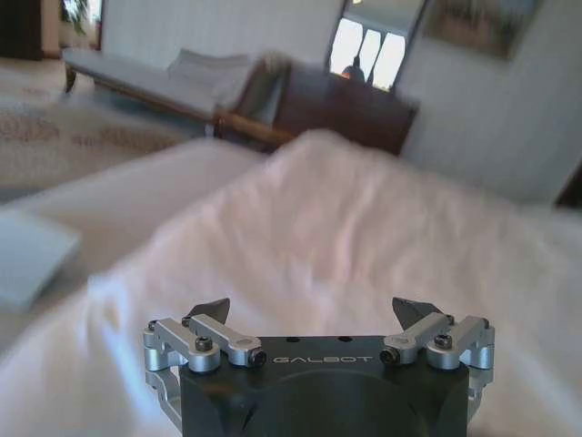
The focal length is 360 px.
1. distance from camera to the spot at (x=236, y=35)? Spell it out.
three hundred thirty-seven centimetres
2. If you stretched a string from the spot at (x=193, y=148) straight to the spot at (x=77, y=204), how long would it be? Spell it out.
sixty-nine centimetres
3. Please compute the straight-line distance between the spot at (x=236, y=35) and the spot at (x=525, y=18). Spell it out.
two hundred forty-six centimetres
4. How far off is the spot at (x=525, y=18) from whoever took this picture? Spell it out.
two hundred eighty-eight centimetres
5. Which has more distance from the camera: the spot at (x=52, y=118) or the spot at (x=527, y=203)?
the spot at (x=527, y=203)
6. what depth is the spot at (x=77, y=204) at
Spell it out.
eighty-six centimetres
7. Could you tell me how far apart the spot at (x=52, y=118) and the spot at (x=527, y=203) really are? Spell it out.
four hundred two centimetres
